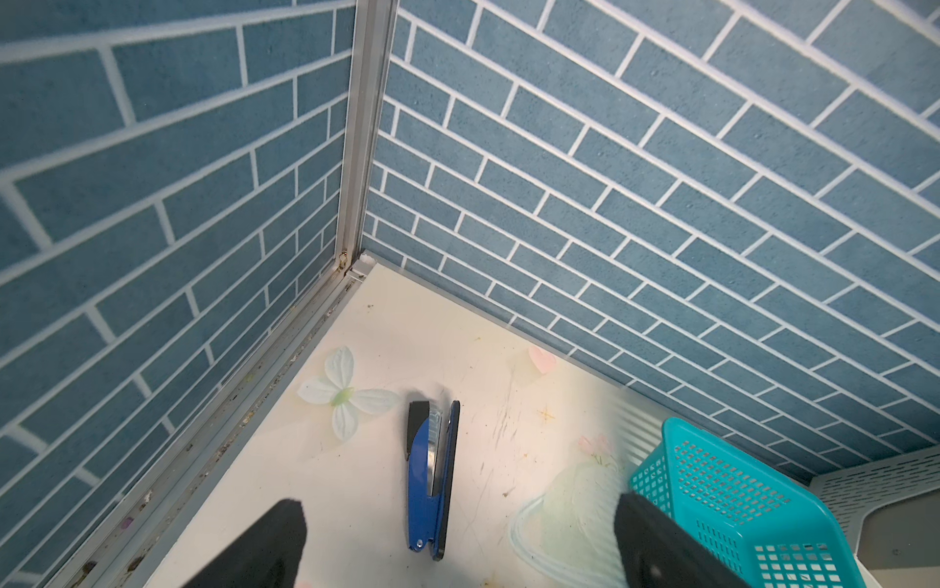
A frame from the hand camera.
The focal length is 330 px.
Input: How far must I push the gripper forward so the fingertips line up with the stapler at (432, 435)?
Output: ~8.8 inches
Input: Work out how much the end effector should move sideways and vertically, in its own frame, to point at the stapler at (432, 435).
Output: left by 1.3 inches; down by 8.1 inches
